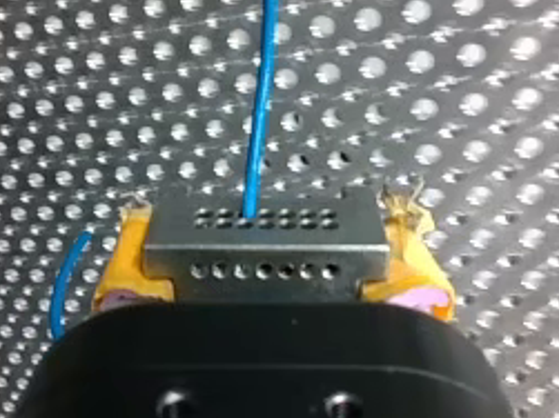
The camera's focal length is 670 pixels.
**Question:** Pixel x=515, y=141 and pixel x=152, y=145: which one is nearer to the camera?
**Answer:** pixel x=515, y=141

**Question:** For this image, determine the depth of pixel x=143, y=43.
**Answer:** approx. 0.321 m

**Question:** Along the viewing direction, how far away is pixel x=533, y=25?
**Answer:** approx. 0.259 m

